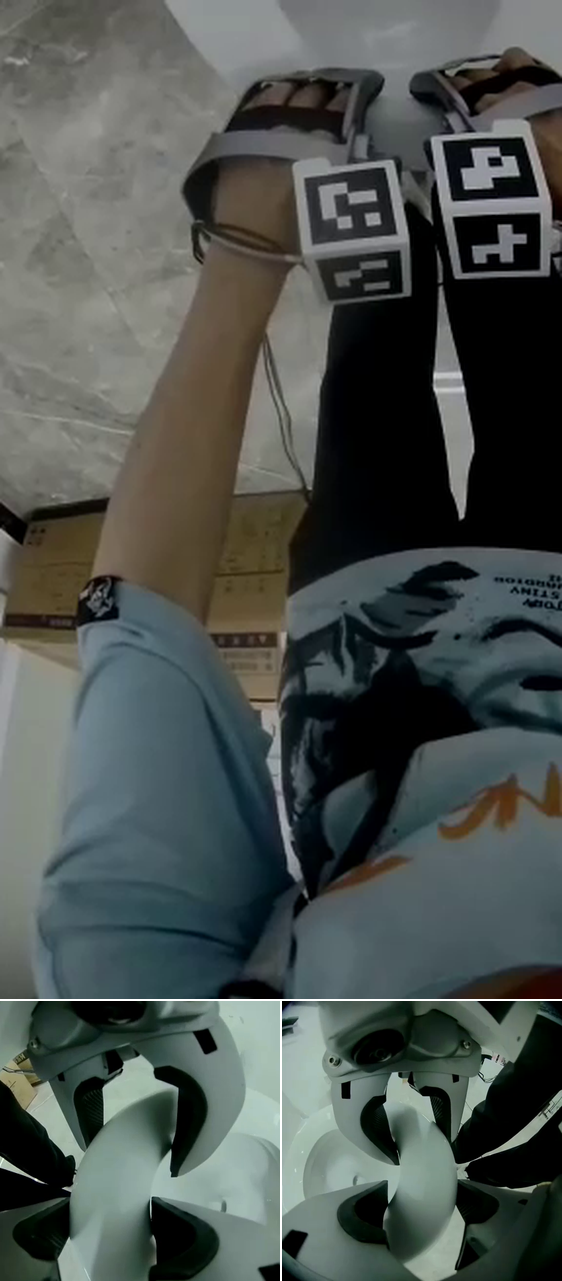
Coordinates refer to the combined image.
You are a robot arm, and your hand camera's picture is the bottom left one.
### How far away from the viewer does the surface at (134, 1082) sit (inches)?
32.8

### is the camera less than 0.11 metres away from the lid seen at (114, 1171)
yes

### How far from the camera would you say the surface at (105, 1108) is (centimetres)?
69.0

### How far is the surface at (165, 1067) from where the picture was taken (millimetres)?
52

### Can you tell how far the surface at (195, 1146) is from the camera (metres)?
0.082

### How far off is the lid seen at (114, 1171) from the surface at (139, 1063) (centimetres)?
123.7

